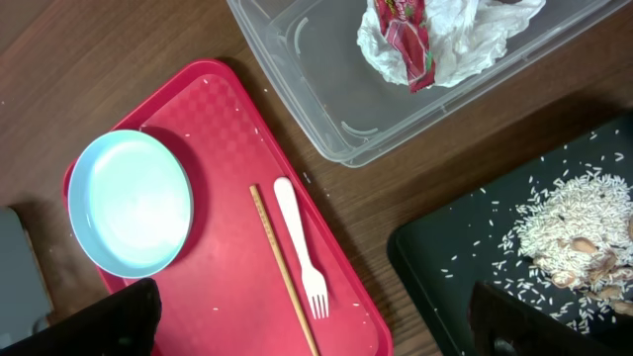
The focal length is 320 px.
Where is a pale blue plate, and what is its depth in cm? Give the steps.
Pixel: (131, 207)
Edges: (130, 131), (130, 277)
Apparent size = 277 - 131 = 146 px
True size ≈ 18.5 cm
Depth = focal length × true size / apparent size = 320 × 18.5 / 146 = 40.5 cm
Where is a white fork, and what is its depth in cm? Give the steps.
Pixel: (313, 280)
Edges: (281, 177), (324, 317)
Apparent size = √((324 - 281)² + (317 - 177)²) = 146 px
True size ≈ 16.4 cm
Depth = focal length × true size / apparent size = 320 × 16.4 / 146 = 35.9 cm
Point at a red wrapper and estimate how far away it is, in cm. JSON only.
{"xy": [413, 35], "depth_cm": 28.8}
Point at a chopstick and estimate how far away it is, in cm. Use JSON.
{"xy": [253, 187], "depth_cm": 37.2}
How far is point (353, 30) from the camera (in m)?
0.343
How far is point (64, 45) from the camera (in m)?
0.440
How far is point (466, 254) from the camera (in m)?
0.326
